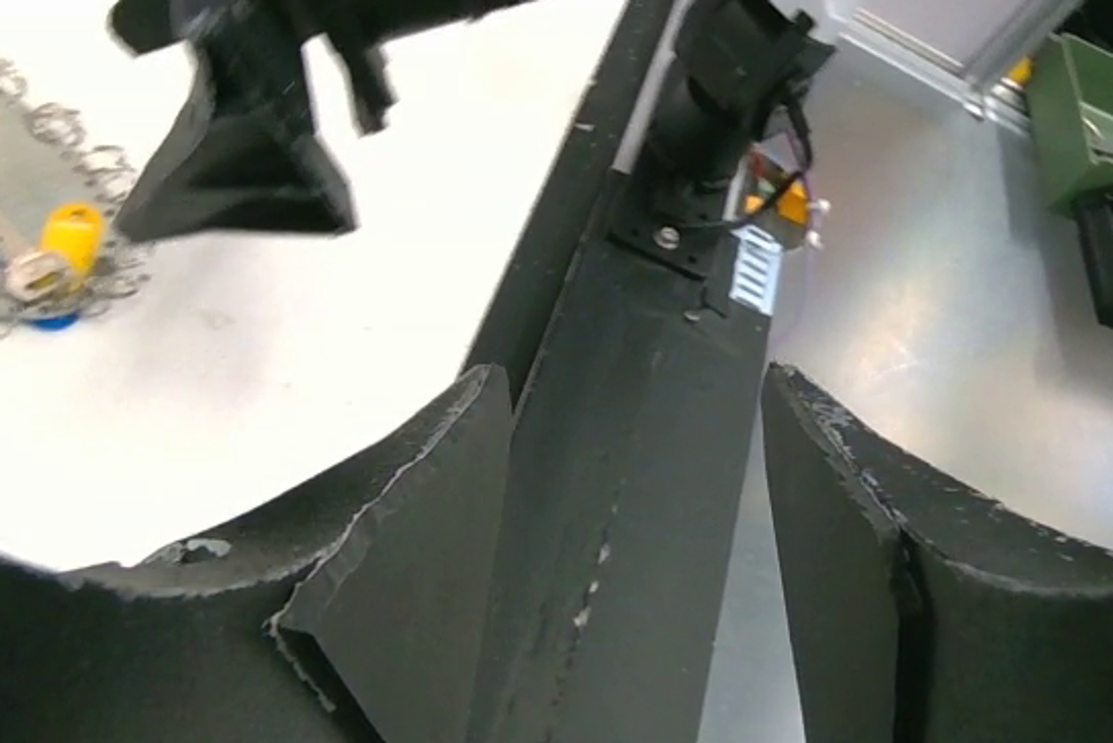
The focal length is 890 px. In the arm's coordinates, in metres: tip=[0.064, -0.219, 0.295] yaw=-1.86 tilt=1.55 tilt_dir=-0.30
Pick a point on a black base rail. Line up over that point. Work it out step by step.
Black base rail: at (633, 389)
Spot straight below the gripper: (357, 725)
Error right in the image: about 0.114 m
Error up in the image: about 0.181 m
Image right, in the arm's axes = (cos(yaw), sin(yaw)) = (cos(-1.86), sin(-1.86)) = (-0.285, -0.958)
Image up, in the arm's axes = (-sin(yaw), cos(yaw)) = (0.958, -0.285)
Move = error right * image right + error up * image up = 0.114 * (-0.285, -0.958) + 0.181 * (0.958, -0.285) = (0.141, -0.161) m
Goal = tip + move = (0.064, -0.219) + (0.141, -0.161) = (0.205, -0.380) m
Distance to move = sqrt(0.141^2 + (-0.161)^2) = 0.214 m
Lined up before the move (within 0.02 m)? 0.214 >= 0.02, so no
